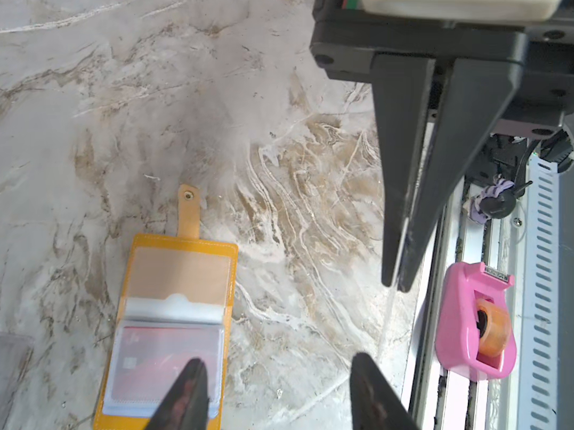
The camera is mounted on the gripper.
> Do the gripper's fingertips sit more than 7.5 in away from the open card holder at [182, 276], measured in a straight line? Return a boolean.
true
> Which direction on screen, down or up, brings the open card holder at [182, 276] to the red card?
down
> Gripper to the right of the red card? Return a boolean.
true
